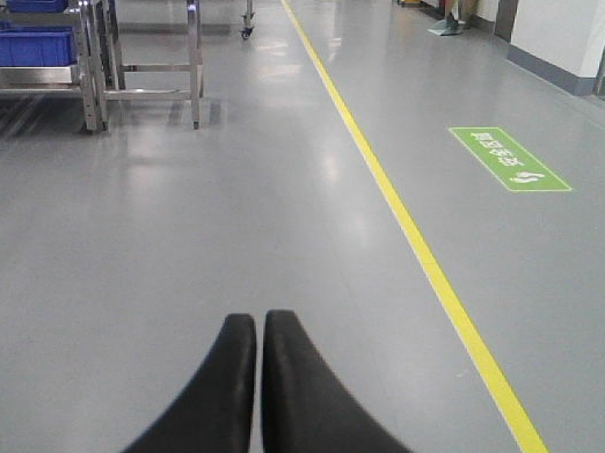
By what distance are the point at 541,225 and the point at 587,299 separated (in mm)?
445

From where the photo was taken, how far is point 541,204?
7.514 feet

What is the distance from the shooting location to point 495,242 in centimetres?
201.3

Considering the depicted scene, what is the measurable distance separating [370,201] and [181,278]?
85.2 centimetres

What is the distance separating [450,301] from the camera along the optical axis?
1697mm

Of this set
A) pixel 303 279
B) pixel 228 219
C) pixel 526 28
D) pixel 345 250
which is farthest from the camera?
pixel 526 28

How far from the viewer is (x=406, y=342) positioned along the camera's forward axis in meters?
1.53

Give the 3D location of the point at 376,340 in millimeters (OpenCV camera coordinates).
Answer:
(191, 296, 1533)

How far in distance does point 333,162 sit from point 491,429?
4.863 feet

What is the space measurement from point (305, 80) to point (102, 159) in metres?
1.69

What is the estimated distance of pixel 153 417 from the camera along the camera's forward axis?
127.3 centimetres

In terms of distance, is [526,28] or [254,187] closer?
[254,187]

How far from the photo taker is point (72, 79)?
2567 millimetres

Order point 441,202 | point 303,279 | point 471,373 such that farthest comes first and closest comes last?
point 441,202 > point 303,279 > point 471,373

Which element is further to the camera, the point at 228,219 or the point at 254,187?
the point at 254,187

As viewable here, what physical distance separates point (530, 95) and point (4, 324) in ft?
10.54

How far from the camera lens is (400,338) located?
1.54 m

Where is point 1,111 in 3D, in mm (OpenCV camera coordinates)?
(-1626, -621, 3007)

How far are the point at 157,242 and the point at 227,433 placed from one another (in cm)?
190.5

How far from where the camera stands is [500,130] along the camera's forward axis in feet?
9.95

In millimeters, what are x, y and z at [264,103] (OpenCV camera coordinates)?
(-218, -716, 3305)

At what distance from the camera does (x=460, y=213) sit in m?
2.19

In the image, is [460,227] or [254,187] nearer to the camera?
[460,227]
